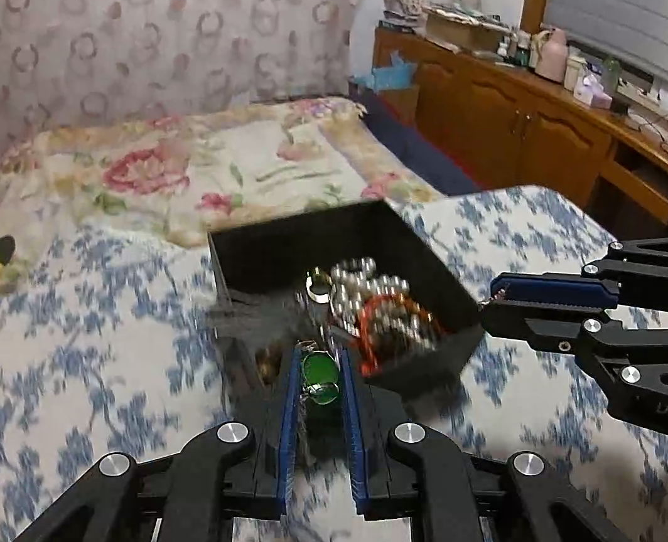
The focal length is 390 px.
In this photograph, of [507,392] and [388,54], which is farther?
[388,54]

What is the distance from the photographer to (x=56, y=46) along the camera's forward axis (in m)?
1.264

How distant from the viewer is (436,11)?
1494mm

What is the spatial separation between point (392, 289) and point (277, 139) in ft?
3.273

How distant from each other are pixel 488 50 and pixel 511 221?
62.82 inches

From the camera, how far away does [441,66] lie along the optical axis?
5.349 feet

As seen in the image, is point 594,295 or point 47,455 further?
point 47,455

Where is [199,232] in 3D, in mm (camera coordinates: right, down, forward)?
(-272, -78, 750)

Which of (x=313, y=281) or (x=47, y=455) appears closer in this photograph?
(x=47, y=455)

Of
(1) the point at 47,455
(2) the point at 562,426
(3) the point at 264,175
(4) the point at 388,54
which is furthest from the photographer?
(4) the point at 388,54

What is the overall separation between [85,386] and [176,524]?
0.202 metres

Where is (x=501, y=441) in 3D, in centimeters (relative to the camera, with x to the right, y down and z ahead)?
(10.3, 10.5, 20.5)

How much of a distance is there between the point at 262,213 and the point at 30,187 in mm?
685

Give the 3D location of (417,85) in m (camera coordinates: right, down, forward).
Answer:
(0.439, -0.964, 1.814)

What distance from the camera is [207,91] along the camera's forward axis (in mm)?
1822

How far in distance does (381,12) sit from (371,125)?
1.245 m

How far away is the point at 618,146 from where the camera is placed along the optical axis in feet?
3.313

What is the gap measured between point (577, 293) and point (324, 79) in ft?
7.195

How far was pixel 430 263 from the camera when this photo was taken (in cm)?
24.2

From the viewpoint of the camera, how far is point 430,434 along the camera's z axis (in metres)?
0.080

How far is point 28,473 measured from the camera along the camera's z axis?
150mm

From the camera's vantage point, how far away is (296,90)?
201.8cm

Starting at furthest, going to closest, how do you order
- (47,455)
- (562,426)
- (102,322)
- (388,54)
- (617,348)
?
(388,54)
(102,322)
(562,426)
(47,455)
(617,348)
